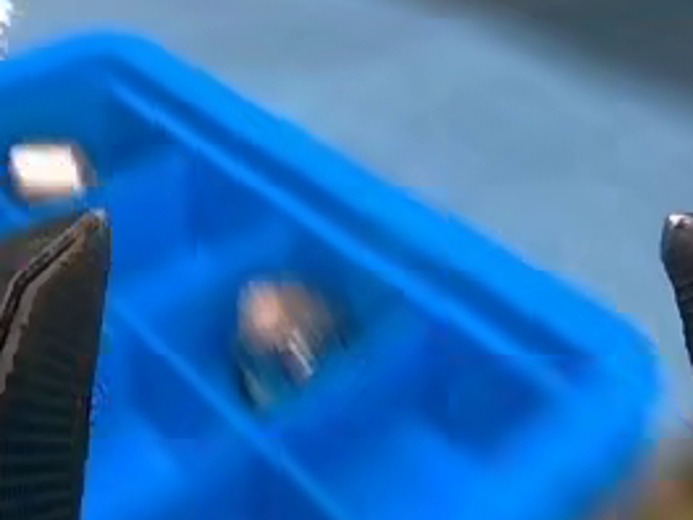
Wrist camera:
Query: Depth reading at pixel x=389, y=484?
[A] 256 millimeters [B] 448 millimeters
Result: [A] 256 millimeters
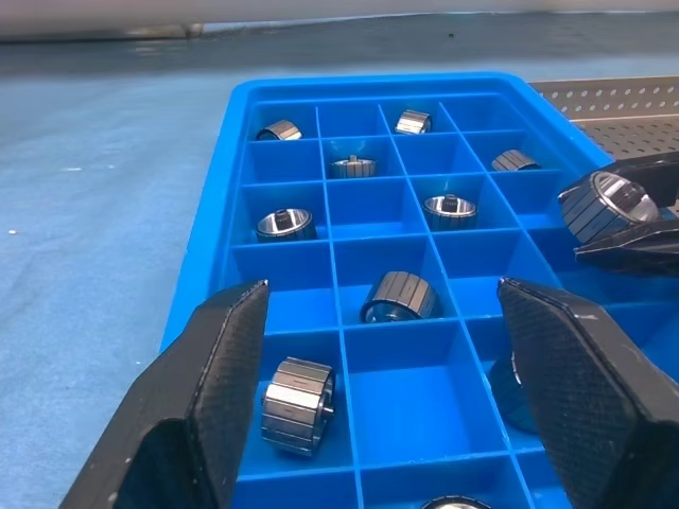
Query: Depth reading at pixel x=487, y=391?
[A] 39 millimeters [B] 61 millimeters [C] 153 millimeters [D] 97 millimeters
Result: [C] 153 millimeters
